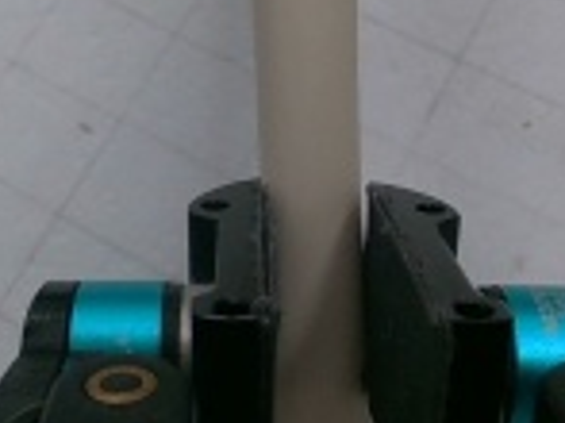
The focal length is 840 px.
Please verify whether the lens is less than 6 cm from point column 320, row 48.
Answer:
no
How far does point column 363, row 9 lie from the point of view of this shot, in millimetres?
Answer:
154 mm
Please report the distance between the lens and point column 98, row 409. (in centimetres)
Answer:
6.5 cm
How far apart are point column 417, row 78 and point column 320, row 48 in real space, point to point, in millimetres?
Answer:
59 mm
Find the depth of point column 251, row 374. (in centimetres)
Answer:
7.3 cm
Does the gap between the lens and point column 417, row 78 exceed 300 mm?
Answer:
no
